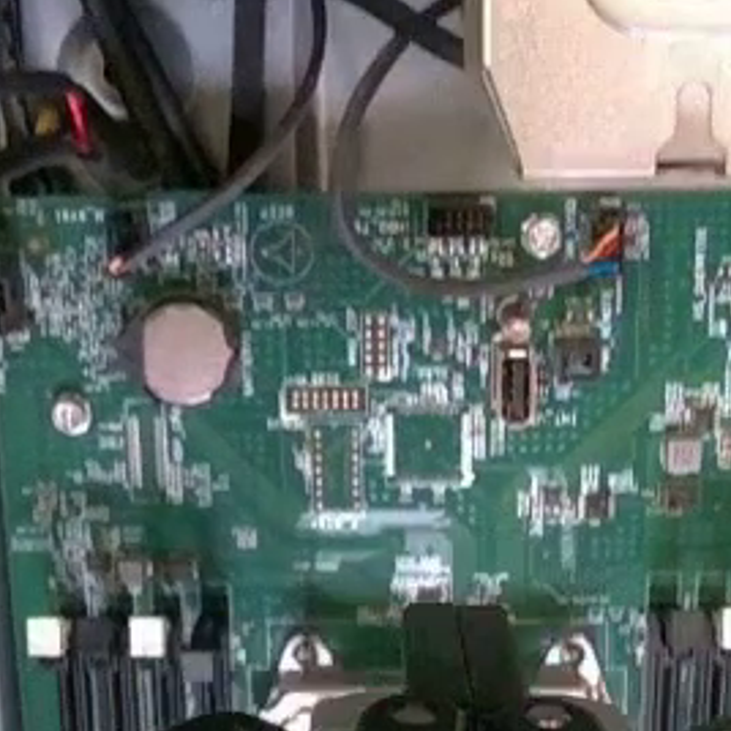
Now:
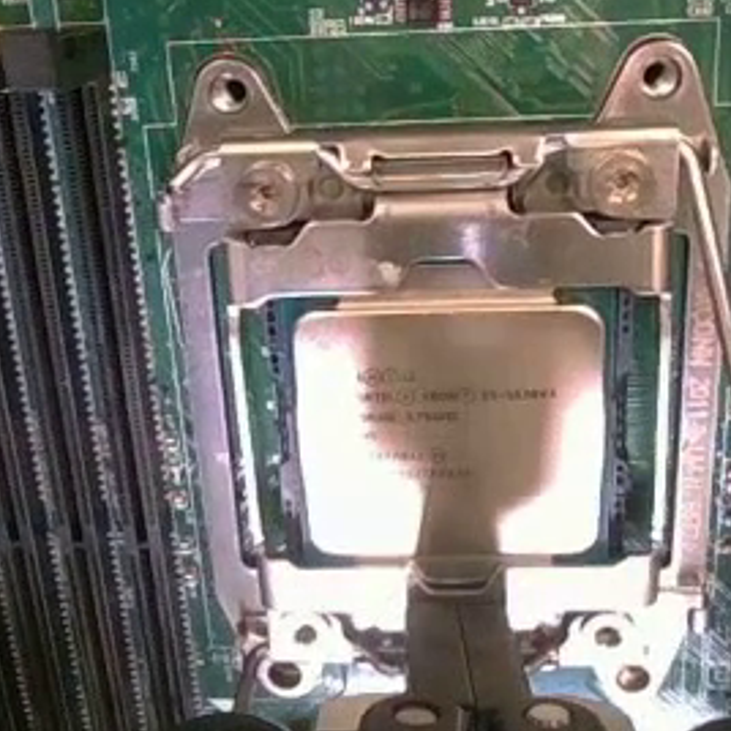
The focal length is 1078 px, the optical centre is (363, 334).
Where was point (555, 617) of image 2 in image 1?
out of view
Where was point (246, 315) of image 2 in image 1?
out of view
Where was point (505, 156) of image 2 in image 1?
hidden
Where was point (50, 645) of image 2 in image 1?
out of view
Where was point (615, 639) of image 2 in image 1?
out of view
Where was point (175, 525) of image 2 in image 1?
out of view
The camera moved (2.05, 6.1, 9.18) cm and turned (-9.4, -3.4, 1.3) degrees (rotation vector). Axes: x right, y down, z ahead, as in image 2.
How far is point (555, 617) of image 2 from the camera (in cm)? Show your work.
Same point in image 1: out of view, so can't triangulate
Depth by eye ≈ 16.1 cm
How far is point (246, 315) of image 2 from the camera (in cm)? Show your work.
Same point in image 1: out of view, so can't triangulate
Depth by eye ≈ 14.8 cm
